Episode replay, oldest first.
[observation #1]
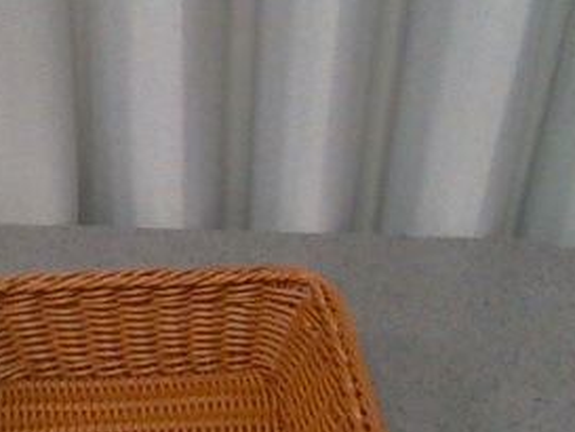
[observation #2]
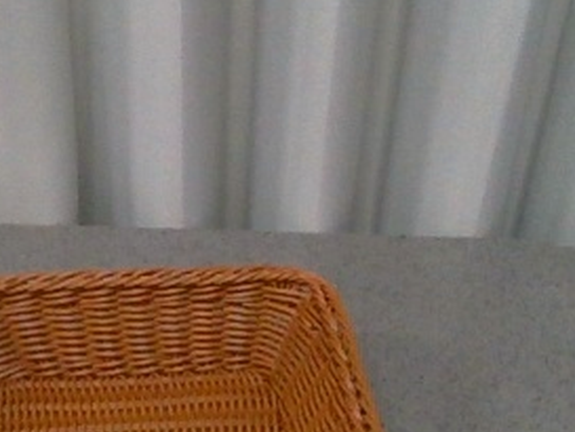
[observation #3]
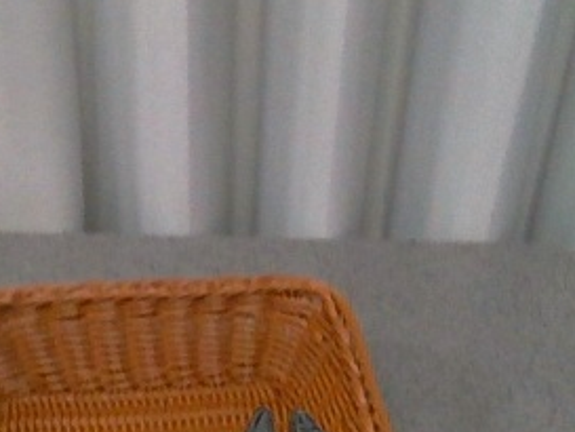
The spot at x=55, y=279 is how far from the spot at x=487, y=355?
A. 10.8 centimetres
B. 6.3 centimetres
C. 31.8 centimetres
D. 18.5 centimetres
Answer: C
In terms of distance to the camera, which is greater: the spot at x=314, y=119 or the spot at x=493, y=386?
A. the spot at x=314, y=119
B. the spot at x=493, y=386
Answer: A
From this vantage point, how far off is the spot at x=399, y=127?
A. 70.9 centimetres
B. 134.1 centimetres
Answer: A
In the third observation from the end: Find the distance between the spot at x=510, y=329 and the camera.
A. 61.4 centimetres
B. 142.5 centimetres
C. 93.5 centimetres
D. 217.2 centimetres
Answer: A
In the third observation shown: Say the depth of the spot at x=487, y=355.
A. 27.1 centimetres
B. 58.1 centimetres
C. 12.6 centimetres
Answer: B
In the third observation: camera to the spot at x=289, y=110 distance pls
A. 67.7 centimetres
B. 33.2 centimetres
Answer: A
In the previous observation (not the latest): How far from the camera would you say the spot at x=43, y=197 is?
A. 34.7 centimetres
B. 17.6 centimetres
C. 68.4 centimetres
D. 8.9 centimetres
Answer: C
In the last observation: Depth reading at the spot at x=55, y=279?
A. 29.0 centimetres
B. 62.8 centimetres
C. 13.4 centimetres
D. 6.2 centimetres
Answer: B
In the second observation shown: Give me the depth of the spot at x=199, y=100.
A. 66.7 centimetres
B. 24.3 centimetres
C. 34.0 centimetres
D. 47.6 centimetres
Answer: A
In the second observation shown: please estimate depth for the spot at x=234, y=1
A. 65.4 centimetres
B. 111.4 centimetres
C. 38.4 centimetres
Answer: A
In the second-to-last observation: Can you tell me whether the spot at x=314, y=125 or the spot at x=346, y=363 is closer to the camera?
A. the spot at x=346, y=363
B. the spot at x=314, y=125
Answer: A
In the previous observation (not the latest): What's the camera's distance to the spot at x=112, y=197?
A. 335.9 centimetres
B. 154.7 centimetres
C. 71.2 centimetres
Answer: C
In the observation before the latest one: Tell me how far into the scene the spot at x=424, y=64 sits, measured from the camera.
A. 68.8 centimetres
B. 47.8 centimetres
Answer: A
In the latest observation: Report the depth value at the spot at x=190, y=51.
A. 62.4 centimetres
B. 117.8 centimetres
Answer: A
